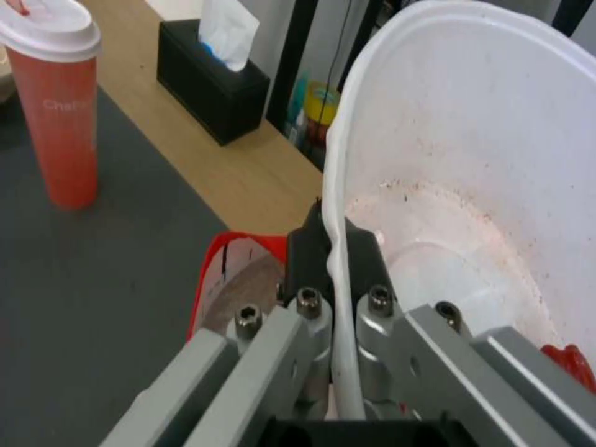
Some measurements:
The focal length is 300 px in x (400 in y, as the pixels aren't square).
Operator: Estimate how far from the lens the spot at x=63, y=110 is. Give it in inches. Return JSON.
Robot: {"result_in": 13.2}
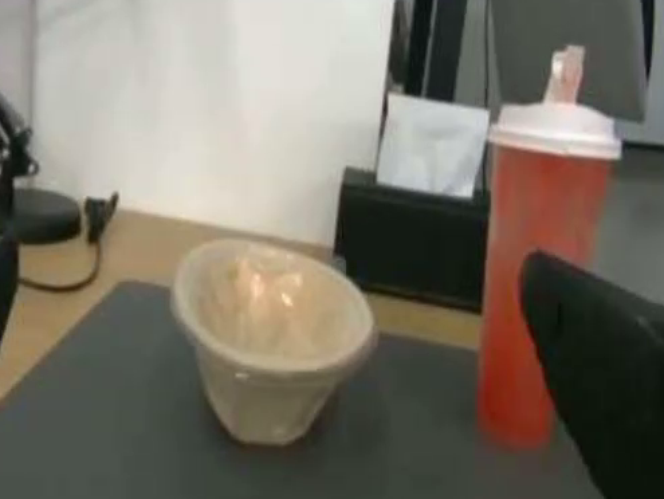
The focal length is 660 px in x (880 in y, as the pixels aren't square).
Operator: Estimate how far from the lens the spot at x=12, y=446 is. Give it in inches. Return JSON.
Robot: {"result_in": 15.3}
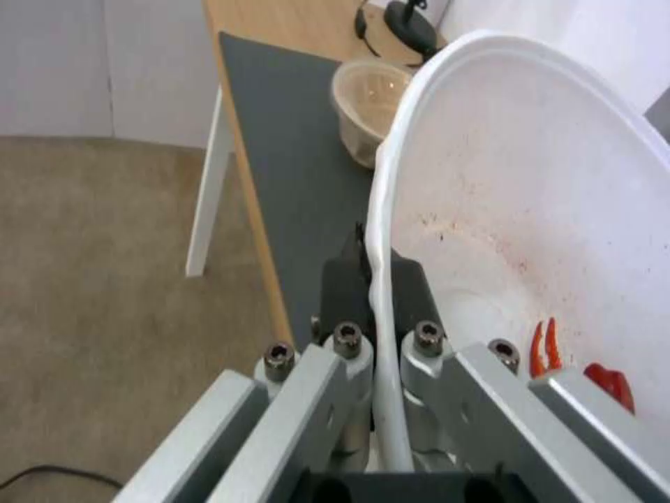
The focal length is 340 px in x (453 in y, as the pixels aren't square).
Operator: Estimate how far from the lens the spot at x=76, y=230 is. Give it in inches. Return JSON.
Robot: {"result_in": 41.6}
